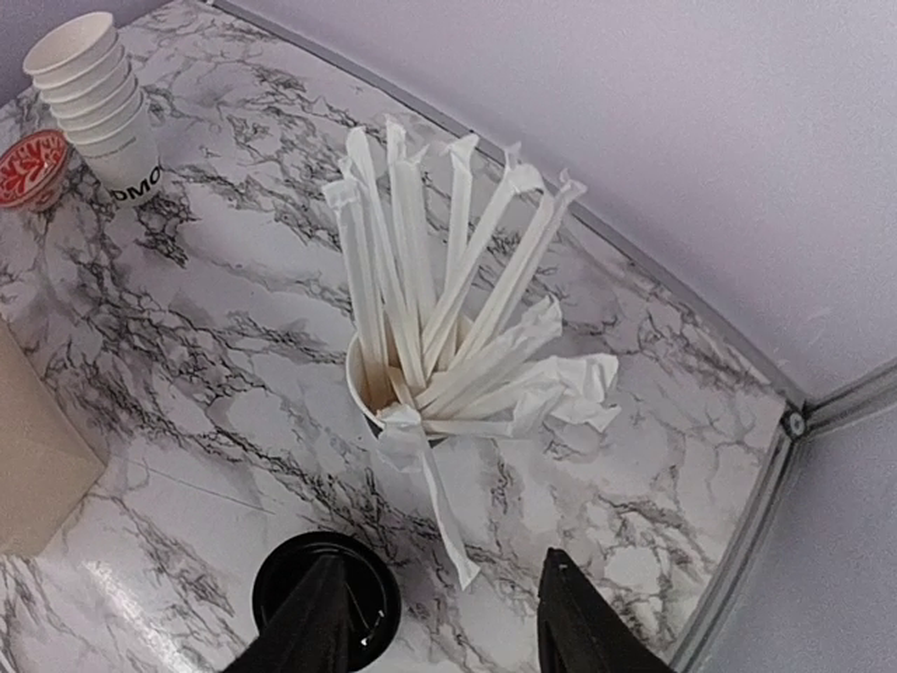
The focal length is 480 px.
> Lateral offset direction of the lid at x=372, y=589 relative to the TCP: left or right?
Compared with the jaws, the lid at x=372, y=589 is off to the left.
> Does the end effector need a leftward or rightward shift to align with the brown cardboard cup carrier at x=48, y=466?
From the hand's current position, the brown cardboard cup carrier at x=48, y=466 is to the left.
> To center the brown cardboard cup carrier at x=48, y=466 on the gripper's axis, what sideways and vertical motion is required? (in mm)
The alignment correction needed for the brown cardboard cup carrier at x=48, y=466 in the end effector's frame is 271 mm to the left and 106 mm down.
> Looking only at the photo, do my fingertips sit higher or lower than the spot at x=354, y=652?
The fingertips are higher in the photo.
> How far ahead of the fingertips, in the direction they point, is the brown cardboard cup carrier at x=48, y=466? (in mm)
The approach depth from the fingertips to the brown cardboard cup carrier at x=48, y=466 is about 127 mm.
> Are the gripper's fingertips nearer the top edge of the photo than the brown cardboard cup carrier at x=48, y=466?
No.
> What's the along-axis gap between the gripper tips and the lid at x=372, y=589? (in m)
Along the gripper's pointing direction, the lid at x=372, y=589 lies ahead of the fingertips by 0.102 m.
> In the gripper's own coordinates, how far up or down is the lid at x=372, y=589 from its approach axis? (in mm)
The up/down offset of the lid at x=372, y=589 from the tool axis, in the gripper's frame, is 158 mm down.
